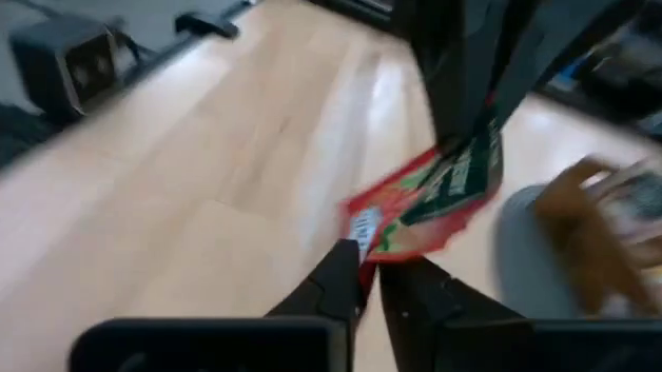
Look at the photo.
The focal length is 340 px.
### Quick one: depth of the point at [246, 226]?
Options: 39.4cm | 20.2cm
20.2cm

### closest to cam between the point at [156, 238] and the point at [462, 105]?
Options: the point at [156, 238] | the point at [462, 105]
the point at [462, 105]

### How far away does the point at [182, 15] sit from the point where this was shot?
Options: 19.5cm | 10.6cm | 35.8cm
35.8cm

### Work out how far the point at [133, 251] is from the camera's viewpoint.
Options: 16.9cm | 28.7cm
16.9cm

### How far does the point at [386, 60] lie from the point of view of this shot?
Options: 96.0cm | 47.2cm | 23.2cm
47.2cm

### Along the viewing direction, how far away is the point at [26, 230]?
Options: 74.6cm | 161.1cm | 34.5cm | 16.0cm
16.0cm

